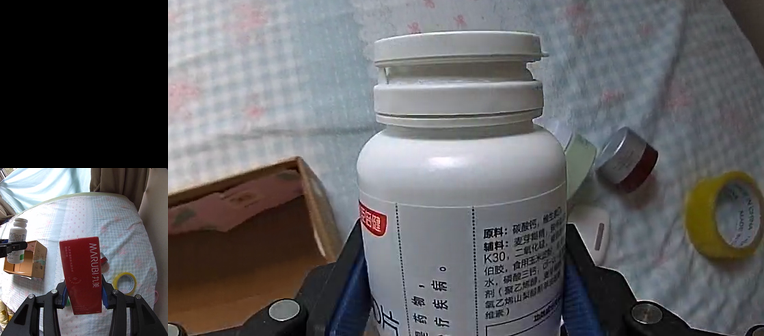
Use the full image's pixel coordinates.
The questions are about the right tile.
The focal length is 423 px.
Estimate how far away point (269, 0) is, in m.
0.400
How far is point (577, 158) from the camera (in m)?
0.345
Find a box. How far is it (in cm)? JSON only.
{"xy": [193, 275], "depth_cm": 30.8}
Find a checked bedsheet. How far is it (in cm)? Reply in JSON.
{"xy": [193, 48], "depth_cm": 36.9}
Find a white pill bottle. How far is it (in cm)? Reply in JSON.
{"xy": [459, 227], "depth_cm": 7.5}
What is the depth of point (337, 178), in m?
0.367
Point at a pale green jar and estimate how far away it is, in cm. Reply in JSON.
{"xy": [579, 163], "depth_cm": 34.4}
